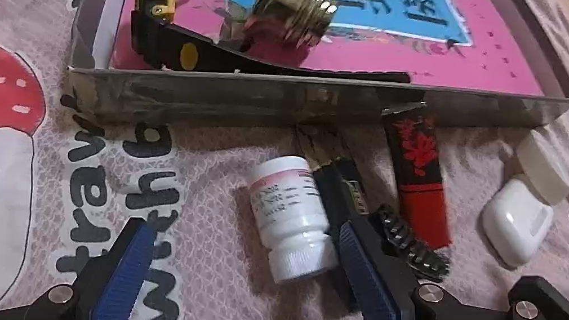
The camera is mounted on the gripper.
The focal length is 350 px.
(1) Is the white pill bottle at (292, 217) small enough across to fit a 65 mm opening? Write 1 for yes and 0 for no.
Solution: 1
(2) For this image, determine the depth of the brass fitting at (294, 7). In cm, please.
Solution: It's about 14.0 cm away.
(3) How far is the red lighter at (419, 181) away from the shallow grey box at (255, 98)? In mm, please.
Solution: It comes to 78 mm.
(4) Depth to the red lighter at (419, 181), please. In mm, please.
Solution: About 135 mm.
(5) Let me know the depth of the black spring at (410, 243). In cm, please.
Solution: Close to 13.0 cm.
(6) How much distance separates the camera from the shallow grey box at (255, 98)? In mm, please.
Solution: It's roughly 136 mm from the lens.
